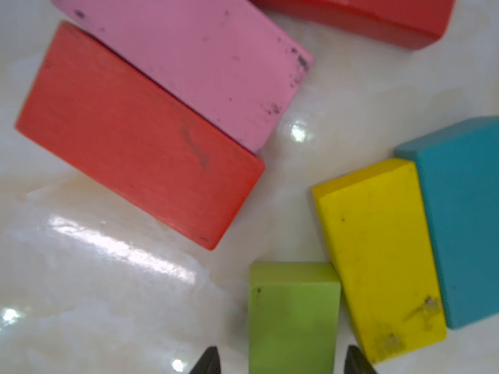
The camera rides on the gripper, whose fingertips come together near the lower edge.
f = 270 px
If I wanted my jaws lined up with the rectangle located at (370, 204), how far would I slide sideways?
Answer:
1.0 inches right
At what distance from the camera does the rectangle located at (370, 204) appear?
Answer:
Approx. 3.2 inches
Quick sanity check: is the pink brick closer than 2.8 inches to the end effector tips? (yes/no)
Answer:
No
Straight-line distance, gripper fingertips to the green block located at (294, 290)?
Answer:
Approx. 1.3 inches
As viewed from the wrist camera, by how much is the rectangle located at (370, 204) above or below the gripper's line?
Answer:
2.1 inches up
